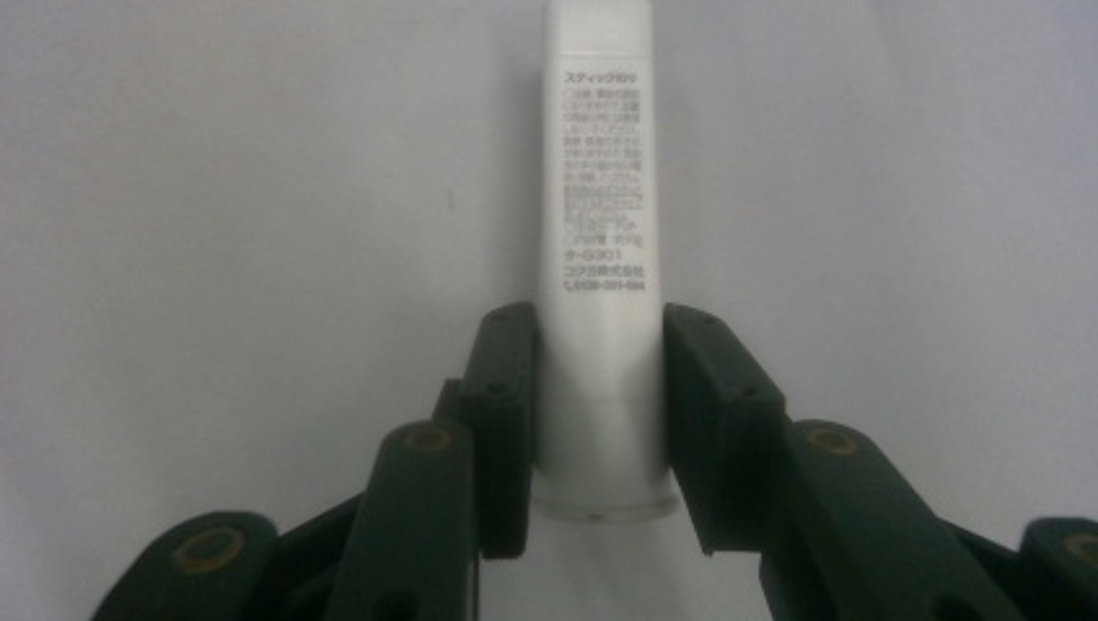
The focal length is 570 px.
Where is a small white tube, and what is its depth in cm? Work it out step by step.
Pixel: (599, 311)
Opposite edges: (542, 260), (656, 260)
Apparent span = 656 - 542 = 114 px
Physical span ≈ 1.6 cm
Depth = focal length · physical span / apparent span = 570 · 1.6 / 114 = 8.0 cm
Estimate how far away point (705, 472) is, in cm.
7.0
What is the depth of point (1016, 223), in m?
0.134
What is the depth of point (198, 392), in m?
0.111
